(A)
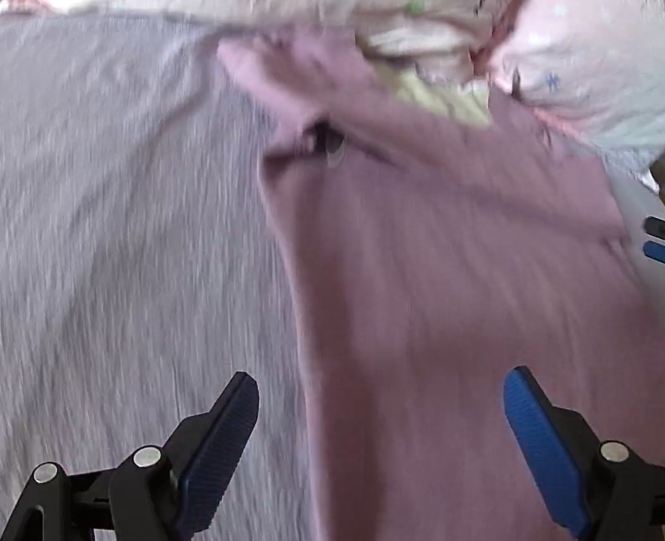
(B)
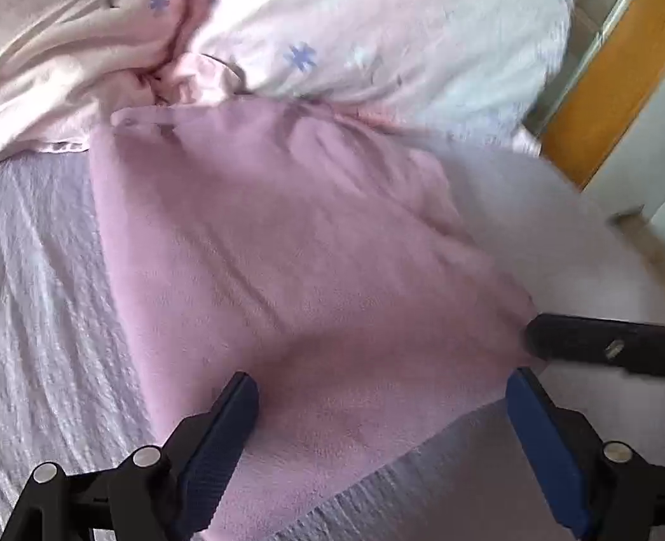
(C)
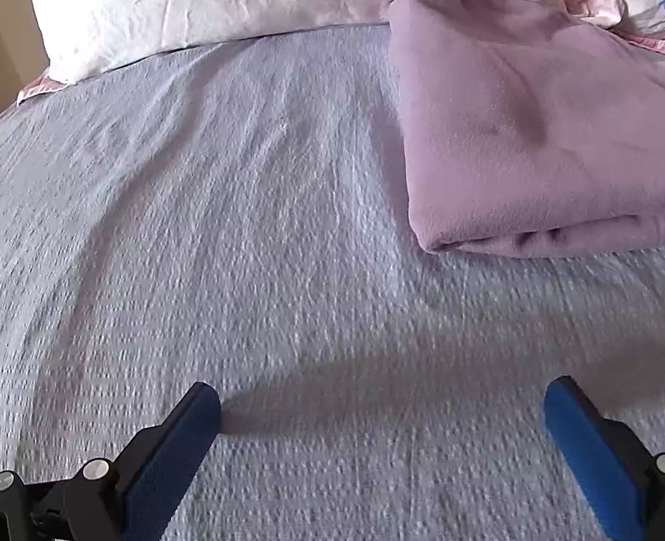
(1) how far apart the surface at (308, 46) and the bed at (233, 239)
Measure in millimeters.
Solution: Roughly 178 mm.
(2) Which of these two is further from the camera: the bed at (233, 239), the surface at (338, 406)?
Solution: the bed at (233, 239)
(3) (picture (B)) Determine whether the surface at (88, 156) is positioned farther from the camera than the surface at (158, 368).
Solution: yes
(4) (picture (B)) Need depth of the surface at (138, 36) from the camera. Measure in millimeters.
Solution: Estimated at 220 mm.
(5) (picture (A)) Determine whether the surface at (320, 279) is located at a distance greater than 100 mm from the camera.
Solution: yes
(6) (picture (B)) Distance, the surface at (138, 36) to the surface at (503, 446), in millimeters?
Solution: Estimated: 353 mm.
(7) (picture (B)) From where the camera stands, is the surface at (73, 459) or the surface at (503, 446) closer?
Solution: The nearer one is the surface at (73, 459).
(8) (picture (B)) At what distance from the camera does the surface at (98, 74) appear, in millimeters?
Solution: Looks like 208 mm.
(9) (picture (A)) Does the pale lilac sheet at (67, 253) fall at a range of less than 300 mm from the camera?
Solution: yes
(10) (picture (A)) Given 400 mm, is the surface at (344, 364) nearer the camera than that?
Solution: yes
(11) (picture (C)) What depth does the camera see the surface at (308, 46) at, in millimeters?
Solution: Close to 256 mm.
